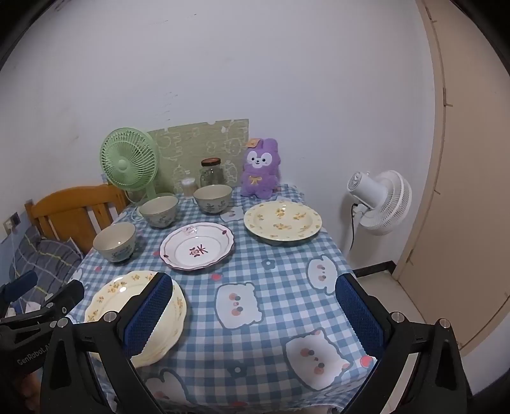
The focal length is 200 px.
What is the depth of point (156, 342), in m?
0.232
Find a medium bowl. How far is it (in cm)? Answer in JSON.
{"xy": [158, 206], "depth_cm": 57.3}
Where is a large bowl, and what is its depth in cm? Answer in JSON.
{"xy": [115, 235], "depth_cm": 42.8}
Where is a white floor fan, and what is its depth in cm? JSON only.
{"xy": [385, 196], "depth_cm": 64.4}
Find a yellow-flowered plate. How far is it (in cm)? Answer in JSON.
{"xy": [282, 220], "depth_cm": 54.7}
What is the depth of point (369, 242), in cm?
104.6
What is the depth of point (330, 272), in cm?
37.1
